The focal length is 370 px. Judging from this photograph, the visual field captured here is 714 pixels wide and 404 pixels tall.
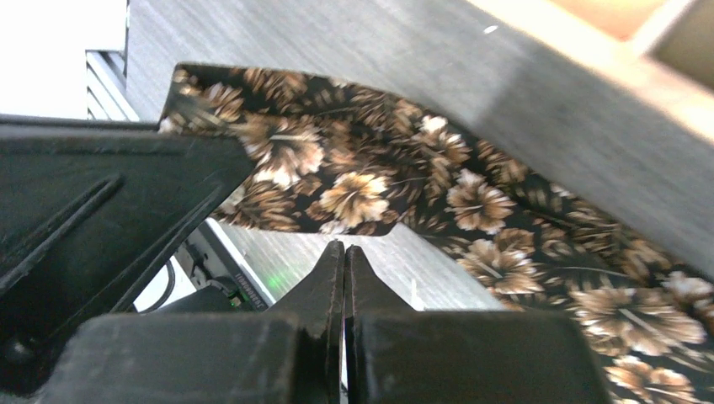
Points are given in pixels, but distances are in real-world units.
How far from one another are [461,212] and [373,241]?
0.060 meters

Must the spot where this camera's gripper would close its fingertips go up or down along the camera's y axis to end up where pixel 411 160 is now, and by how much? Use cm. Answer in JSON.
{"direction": "up", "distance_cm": 3.7}

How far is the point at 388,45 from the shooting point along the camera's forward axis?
154 mm

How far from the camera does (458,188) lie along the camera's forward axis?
5.61 inches

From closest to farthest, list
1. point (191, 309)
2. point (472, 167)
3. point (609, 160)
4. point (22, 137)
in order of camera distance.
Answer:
1. point (22, 137)
2. point (609, 160)
3. point (472, 167)
4. point (191, 309)

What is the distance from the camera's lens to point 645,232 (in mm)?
114

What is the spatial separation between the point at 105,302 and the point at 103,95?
369 mm

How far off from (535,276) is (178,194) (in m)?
0.120

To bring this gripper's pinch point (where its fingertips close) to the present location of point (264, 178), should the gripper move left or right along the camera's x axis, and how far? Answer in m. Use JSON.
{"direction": "left", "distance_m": 0.025}

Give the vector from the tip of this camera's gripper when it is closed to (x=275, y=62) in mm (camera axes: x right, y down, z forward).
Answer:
(-39, -98, 51)

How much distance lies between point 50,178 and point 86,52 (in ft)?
1.266

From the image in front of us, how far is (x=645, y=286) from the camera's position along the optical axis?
0.112 meters

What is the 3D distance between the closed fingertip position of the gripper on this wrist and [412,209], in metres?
0.033

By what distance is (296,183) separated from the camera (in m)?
0.120

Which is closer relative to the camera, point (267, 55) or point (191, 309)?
point (267, 55)

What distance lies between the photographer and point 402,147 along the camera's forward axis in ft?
0.483

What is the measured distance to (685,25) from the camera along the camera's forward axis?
0.305 ft

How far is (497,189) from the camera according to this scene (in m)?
0.135

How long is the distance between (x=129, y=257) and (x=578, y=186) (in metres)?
0.141

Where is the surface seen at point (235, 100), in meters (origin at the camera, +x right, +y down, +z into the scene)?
(-0.035, -0.031, 0.107)

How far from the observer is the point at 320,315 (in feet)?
0.247

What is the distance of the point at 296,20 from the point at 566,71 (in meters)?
0.128

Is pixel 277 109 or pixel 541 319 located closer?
pixel 541 319

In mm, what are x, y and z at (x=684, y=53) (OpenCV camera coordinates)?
(87, -40, 95)

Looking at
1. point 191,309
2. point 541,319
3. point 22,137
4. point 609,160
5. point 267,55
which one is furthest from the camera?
point 191,309

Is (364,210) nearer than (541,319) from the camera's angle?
No

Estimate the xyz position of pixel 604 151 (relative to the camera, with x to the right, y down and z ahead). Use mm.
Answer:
(80, -17, 115)
